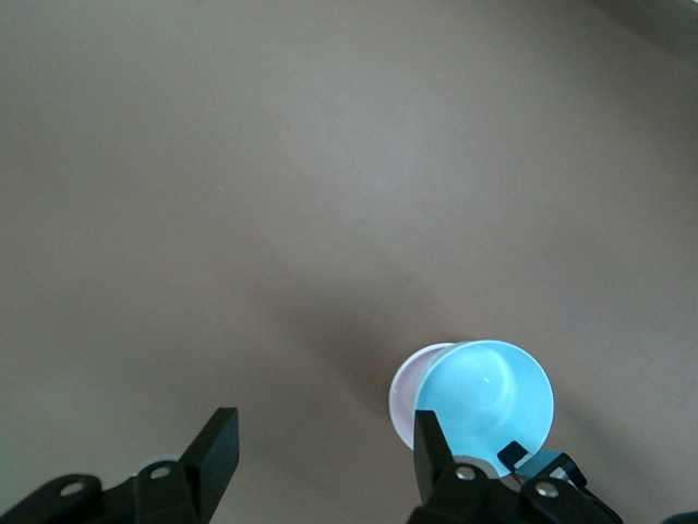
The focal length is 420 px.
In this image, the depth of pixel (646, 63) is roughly 41.4 cm.
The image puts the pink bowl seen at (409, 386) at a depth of 44.3 cm.
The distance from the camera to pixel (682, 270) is 42.7 cm.
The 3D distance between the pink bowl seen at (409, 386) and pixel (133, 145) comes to 39.9 cm.
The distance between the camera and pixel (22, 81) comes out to 46.9 cm.
